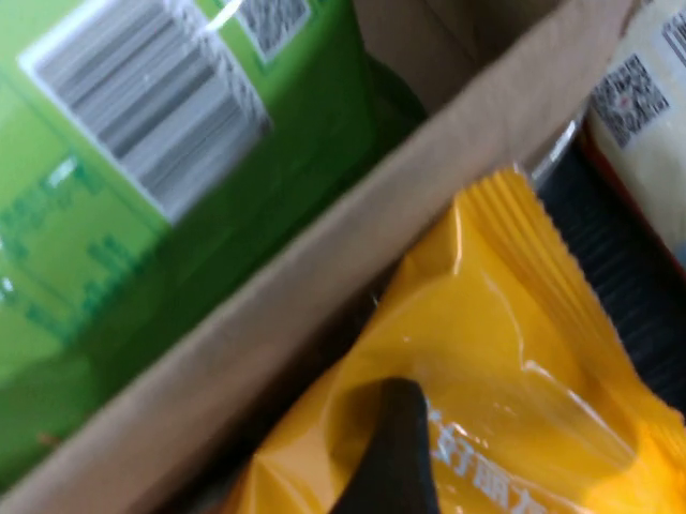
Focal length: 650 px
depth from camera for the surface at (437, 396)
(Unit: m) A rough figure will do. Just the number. 0.12
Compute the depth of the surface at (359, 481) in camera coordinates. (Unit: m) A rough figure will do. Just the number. 0.08
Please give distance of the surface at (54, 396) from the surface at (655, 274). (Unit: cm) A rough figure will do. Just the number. 17
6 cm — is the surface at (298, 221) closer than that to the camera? no
